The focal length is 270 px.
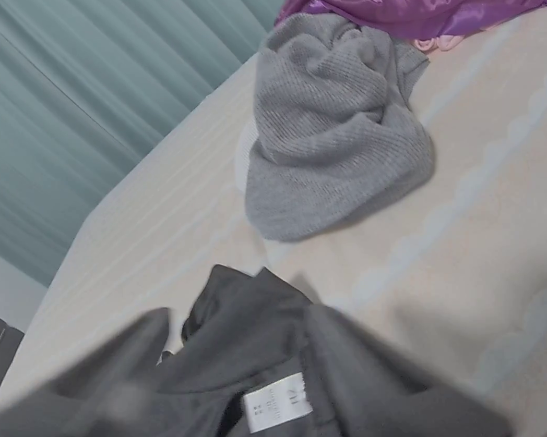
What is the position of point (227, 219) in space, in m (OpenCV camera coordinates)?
(-0.052, 0.002, 0.307)

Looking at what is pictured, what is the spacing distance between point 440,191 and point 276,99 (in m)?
0.130

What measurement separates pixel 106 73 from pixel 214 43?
1.939ft

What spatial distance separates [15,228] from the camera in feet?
4.917

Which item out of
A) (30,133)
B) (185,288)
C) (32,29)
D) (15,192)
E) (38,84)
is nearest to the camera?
(185,288)

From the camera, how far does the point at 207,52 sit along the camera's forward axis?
1155 millimetres

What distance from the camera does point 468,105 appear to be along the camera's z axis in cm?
17.8

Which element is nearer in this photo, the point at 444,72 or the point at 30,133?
the point at 444,72

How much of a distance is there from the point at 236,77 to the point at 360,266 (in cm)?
89.8

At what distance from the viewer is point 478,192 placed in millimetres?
143

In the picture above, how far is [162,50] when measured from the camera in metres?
1.093

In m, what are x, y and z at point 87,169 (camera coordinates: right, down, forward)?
(-1.113, -0.264, 1.370)

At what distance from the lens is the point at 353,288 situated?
0.166 m

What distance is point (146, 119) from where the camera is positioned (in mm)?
1285

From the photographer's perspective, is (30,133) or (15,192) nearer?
(30,133)

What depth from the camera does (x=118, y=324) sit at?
1.048ft

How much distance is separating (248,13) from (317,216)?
133.7 cm

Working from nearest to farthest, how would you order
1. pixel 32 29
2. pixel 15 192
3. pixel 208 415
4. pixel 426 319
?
pixel 426 319 → pixel 208 415 → pixel 32 29 → pixel 15 192

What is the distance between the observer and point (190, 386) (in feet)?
0.540

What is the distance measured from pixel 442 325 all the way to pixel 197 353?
0.473ft

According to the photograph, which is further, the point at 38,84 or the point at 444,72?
the point at 38,84

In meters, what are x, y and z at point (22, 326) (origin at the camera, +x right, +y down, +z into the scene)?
(-1.937, 0.963, 1.567)

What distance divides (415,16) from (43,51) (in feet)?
5.345
